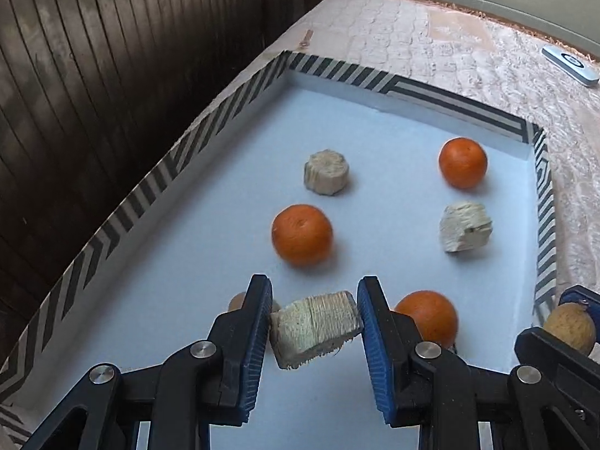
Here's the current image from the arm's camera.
Horizontal direction for moving the tan round fruit located at <567, 322> to the orange located at <300, 230>? (left/right)
(a) right
(b) left
-> b
Measured from the camera, is the tan round fruit located at <567, 322> closer or farther than the orange located at <300, 230>?
(a) farther
(b) closer
-> b
With respect to the image's vertical axis, is the tan round fruit located at <567, 322> displaced down or up from the orange located at <300, 230>?
(a) down
(b) up
-> a
